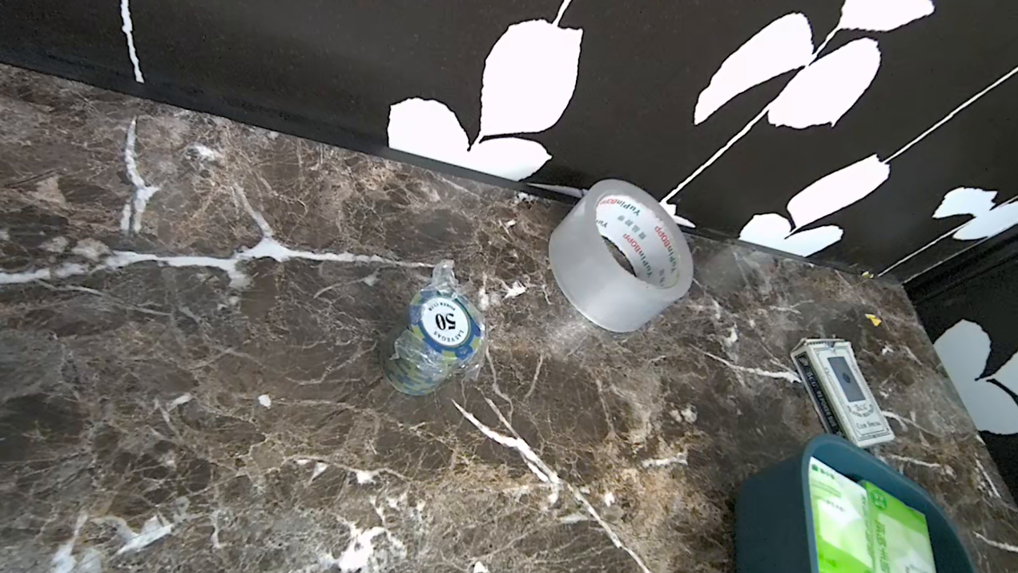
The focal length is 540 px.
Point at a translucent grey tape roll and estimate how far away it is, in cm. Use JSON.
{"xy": [617, 215], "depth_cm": 42.5}
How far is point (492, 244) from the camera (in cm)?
38.6
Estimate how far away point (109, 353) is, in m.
0.24
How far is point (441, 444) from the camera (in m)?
0.30
